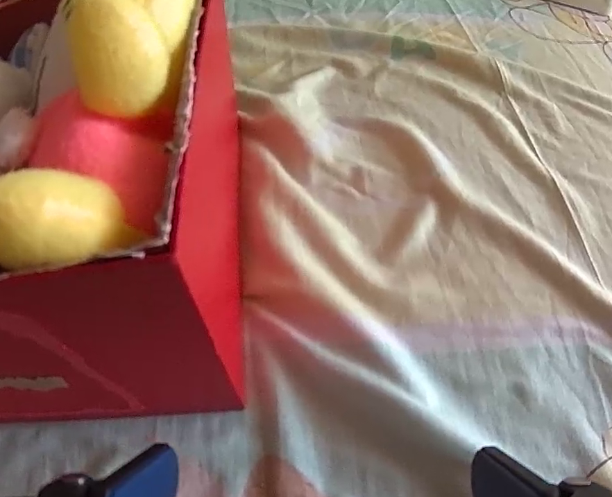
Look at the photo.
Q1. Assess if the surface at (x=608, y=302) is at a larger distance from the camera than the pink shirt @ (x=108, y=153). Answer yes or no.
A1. Yes.

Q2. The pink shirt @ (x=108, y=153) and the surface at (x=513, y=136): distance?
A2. 0.276 m.

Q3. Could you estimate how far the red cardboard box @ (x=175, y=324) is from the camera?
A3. 0.158 m.

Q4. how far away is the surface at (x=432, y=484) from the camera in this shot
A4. 0.210 m.

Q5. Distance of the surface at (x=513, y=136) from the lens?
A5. 0.334 m.

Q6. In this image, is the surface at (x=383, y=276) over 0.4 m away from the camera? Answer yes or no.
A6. No.

